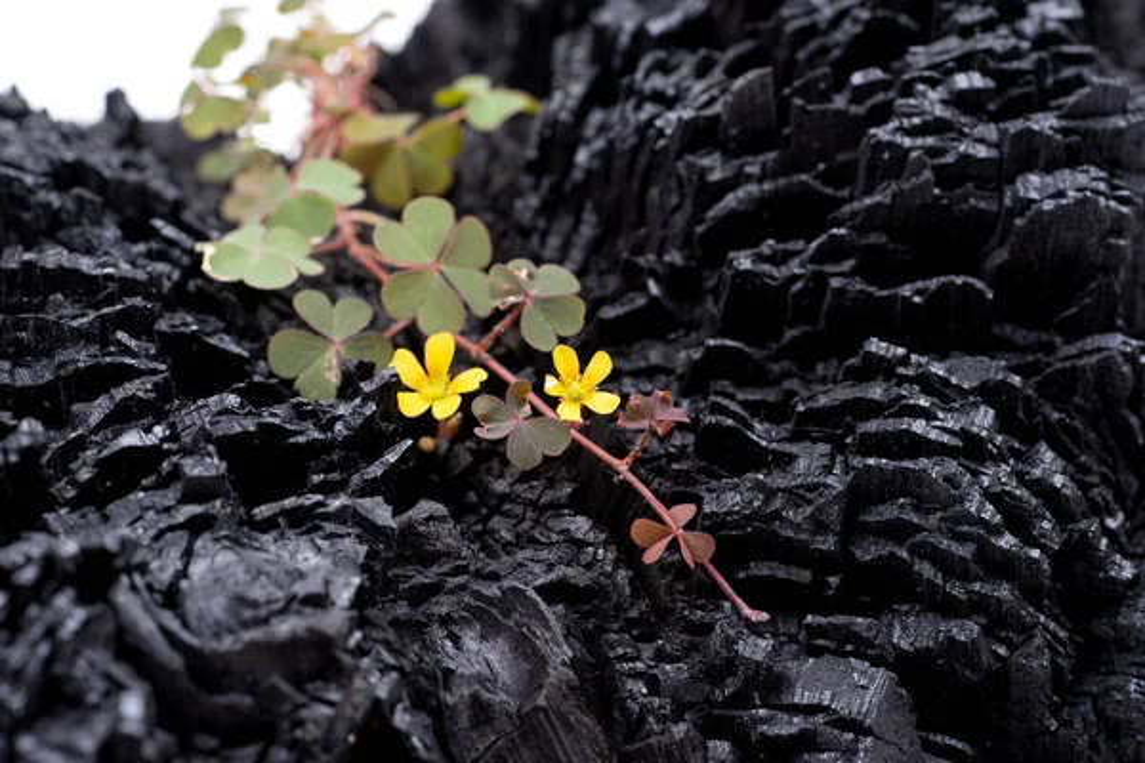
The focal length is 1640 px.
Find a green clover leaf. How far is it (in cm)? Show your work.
Location: (296, 197)
Opposite edges: (224, 203), (361, 189)
Apparent span = √((361 - 224)² + (203 - 189)²) = 138 px
Actual span ≈ 2.2 cm
Depth = focal length · actual span / apparent span = 1640 · 2.2 / 138 = 26.1 cm
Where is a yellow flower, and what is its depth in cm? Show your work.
Location: (434, 380)
Opposite edges: (397, 393), (483, 369)
Apparent span = √((483 - 397)² + (393 - 369)²) = 89 px
Actual span ≈ 1.2 cm
Depth = focal length · actual span / apparent span = 1640 · 1.2 / 89 = 22.1 cm
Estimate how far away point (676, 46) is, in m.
0.277
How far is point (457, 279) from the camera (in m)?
0.236
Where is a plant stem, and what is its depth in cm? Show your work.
Location: (619, 472)
Opposite edges: (455, 334), (764, 617)
Apparent span = √((764 - 455)² + (617 - 334)²) = 419 px
Actual span ≈ 5.5 cm
Depth = focal length · actual span / apparent span = 1640 · 5.5 / 419 = 21.5 cm
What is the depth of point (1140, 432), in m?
0.234
